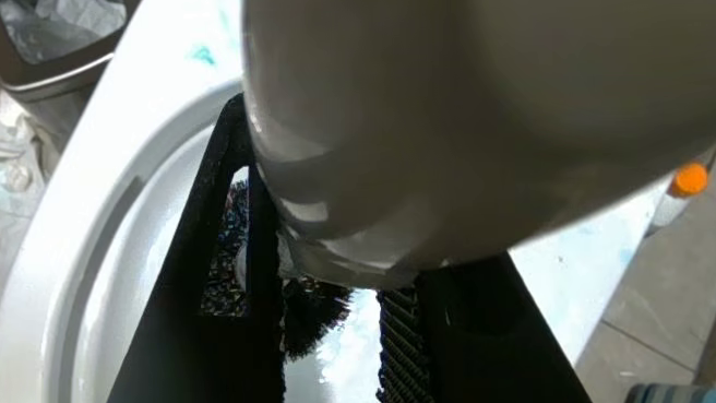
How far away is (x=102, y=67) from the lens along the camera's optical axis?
625 millimetres

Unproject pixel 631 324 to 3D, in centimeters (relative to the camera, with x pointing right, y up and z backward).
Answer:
(32.3, -14.6, -92.1)

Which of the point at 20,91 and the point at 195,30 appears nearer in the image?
the point at 195,30

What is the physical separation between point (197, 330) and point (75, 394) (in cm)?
46.9

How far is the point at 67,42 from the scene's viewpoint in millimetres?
679

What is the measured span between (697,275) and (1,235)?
87.9cm

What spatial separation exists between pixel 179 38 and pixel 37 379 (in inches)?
10.06

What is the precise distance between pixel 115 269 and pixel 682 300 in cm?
70.5

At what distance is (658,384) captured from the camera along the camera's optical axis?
33.38 inches

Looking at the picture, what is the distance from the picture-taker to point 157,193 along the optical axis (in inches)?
21.72

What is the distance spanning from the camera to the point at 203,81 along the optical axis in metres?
0.499

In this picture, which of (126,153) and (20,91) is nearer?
(126,153)

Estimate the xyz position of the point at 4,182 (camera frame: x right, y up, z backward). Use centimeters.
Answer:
(-46.5, 2.3, -87.7)

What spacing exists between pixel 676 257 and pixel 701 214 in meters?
0.067

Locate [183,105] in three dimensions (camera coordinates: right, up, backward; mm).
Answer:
(-126, 69, -495)

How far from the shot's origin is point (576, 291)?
0.503 meters

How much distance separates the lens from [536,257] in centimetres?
50.1

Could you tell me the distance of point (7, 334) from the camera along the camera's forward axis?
1.473 ft

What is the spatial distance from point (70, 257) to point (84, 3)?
41.8cm

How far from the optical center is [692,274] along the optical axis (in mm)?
941
